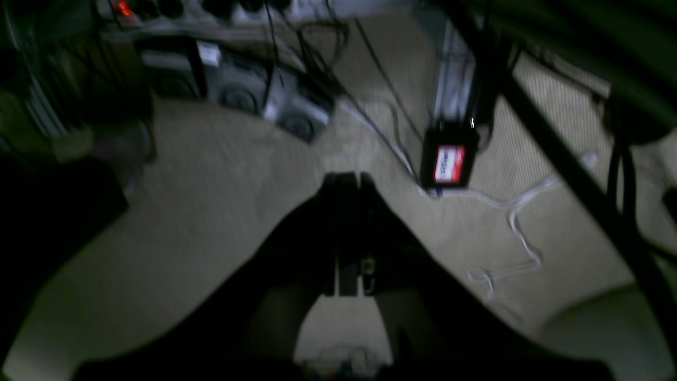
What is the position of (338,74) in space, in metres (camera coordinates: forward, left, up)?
(0.572, 0.011, 0.236)

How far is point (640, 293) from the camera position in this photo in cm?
92.1

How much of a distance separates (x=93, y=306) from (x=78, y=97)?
97.4cm

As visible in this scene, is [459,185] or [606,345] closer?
[459,185]

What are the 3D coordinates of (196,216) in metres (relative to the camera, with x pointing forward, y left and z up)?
(0.818, 0.421, -0.065)

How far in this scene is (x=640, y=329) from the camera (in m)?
0.883

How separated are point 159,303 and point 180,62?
99.0 cm

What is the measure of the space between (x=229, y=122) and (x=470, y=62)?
0.497 metres

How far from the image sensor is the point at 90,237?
57.7 cm

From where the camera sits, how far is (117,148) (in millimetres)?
614

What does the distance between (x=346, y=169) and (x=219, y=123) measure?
0.307 metres

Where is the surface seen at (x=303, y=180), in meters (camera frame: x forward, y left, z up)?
(0.725, 0.101, 0.034)

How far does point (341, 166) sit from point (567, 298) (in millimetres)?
966

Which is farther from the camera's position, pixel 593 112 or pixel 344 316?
pixel 344 316

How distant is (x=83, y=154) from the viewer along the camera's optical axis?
24.18 inches

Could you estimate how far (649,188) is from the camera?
731mm

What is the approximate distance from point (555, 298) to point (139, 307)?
62.12 inches

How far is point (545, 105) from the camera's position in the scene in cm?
61.2

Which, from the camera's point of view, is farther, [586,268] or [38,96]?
[586,268]

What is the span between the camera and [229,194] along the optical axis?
2.507ft

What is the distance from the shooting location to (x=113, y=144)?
609 millimetres
